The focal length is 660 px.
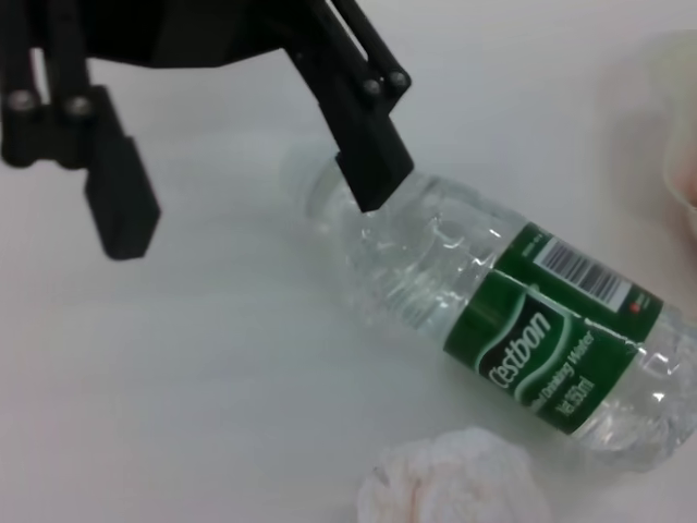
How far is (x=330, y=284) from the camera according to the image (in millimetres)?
280

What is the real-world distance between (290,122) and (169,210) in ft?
0.259

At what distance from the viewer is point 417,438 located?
0.246 metres

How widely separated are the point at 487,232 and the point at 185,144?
0.529 feet

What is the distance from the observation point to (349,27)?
0.184 meters

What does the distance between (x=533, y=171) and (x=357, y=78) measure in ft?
0.594

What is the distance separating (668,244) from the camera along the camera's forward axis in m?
0.313

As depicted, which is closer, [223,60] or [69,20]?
[69,20]

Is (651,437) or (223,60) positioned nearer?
(223,60)

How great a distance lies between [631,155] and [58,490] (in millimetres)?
302

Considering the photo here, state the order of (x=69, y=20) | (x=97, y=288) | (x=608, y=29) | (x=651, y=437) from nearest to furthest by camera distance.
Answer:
(x=69, y=20) < (x=651, y=437) < (x=97, y=288) < (x=608, y=29)

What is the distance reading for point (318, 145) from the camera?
1.074 feet

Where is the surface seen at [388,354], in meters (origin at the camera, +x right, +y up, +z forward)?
(0.013, -0.037, 0.264)

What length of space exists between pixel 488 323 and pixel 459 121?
154mm

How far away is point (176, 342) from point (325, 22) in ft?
0.462

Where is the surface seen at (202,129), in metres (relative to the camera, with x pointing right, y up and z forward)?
(-0.076, 0.066, 0.326)

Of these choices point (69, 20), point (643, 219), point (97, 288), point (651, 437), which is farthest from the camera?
point (643, 219)

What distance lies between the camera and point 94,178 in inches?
5.06

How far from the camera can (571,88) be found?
1.210 feet

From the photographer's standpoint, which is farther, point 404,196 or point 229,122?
point 229,122

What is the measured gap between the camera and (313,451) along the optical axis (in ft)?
0.788

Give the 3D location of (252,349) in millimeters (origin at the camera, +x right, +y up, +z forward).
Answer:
(-41, -34, 261)

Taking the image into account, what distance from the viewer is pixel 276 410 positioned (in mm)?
247
